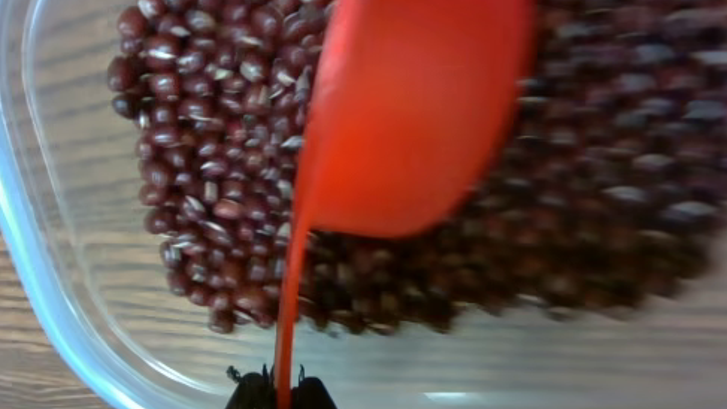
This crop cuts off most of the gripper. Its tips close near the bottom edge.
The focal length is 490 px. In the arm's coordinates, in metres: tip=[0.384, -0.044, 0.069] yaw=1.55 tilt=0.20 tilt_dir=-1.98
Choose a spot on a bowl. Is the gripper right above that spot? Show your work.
Bowl: at (529, 394)
Going straight down, the gripper lands at: (318, 314)
Offset right in the picture ≈ 0.069 m
Offset up in the picture ≈ -0.049 m
Picture right, in the arm's axes = (cos(yaw), sin(yaw)) = (cos(1.55), sin(1.55)) = (0.021, 1.000)
Picture up, in the arm's axes = (-sin(yaw), cos(yaw)) = (-1.000, 0.021)
Move = offset right * picture right + offset up * picture up = 0.069 * (0.021, 1.000) + (-0.049) * (-1.000, 0.021) = (0.050, 0.068) m
New position = tip + move = (0.384, -0.044) + (0.050, 0.068) = (0.434, 0.024) m
Length of the move = sqrt(0.050^2 + 0.068^2) = 0.084 m
Lined up (within 0.02 m)? 0.084 >= 0.02, so no
